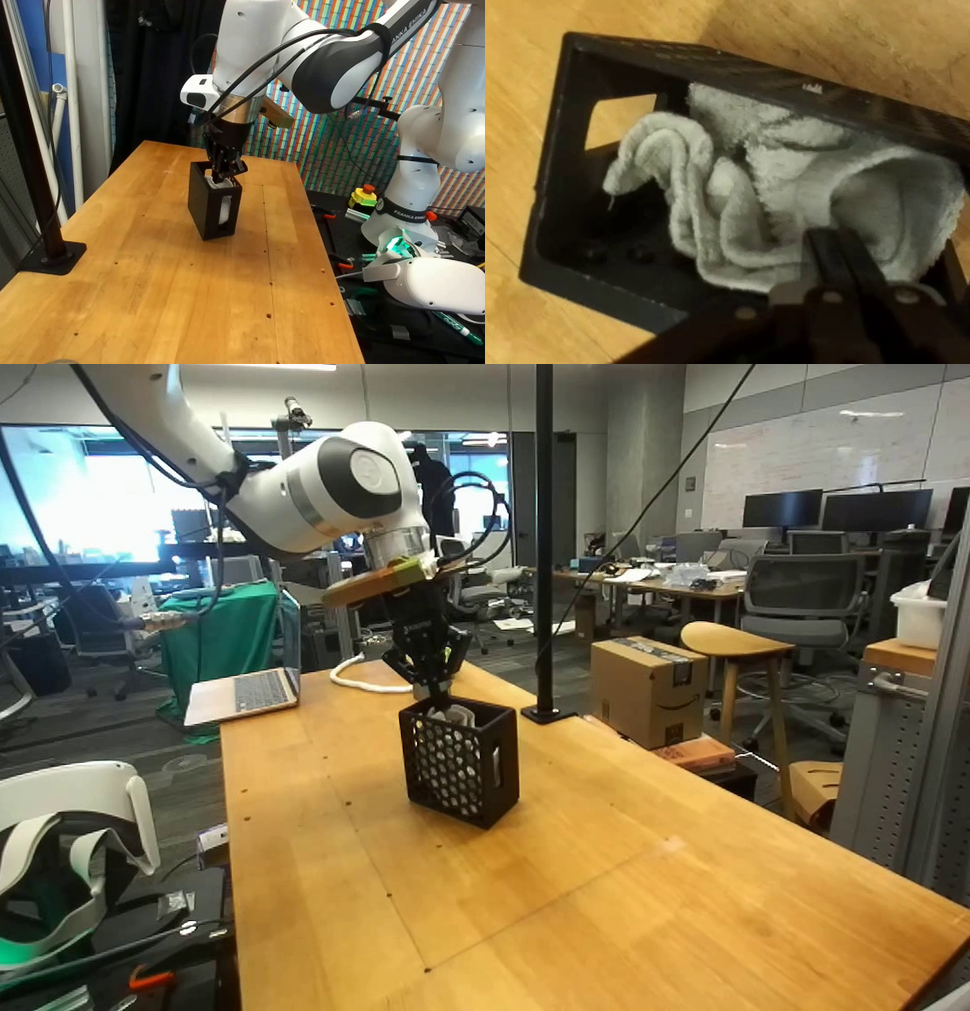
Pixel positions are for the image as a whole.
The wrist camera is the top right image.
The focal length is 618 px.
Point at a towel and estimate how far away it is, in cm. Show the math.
Pixel: (785, 191)
Edges: (616, 158), (941, 250)
Span in the image = sqrt((941 - 616)**2 + (250 - 158)**2) = 338 px
Actual span ~ 11.3 cm
Depth = focal length * actual span / span in the image = 618 * 11.3 / 338 = 20.7 cm
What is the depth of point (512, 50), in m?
0.326
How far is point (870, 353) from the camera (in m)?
0.100
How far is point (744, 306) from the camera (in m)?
0.121
